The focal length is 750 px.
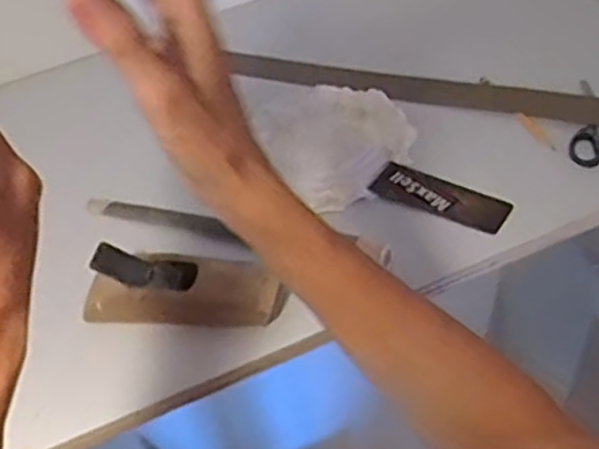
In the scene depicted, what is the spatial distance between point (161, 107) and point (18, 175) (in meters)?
0.070

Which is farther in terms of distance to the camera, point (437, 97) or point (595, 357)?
point (595, 357)

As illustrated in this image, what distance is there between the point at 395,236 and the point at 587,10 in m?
0.459

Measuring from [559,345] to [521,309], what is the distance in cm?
10.8

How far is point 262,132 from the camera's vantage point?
0.795 meters

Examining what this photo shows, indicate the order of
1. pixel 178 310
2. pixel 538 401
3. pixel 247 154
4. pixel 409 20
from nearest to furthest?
pixel 247 154, pixel 538 401, pixel 178 310, pixel 409 20

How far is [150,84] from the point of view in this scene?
1.143ft

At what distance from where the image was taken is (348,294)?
41.2 centimetres

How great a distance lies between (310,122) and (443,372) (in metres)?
0.417

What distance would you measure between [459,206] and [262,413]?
116.8cm

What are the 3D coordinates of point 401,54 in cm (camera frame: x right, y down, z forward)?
(14.4, -24.0, 105.9)

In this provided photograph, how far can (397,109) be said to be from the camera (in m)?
0.781

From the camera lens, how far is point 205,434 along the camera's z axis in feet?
5.647

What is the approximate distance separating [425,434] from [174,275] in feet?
0.932

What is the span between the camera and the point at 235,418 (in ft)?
5.660

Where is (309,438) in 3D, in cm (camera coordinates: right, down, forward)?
(2.5, 51.7, 181.1)

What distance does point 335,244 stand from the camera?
16.10 inches

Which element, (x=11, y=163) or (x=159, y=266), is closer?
(x=11, y=163)

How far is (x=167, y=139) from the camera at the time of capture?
36.5 centimetres

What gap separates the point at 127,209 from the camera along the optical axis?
0.757 m

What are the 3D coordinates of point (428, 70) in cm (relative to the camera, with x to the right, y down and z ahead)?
(18.1, -21.6, 104.7)

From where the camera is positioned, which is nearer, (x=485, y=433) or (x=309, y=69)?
(x=485, y=433)

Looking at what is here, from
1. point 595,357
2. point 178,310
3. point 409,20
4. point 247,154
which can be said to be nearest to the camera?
point 247,154
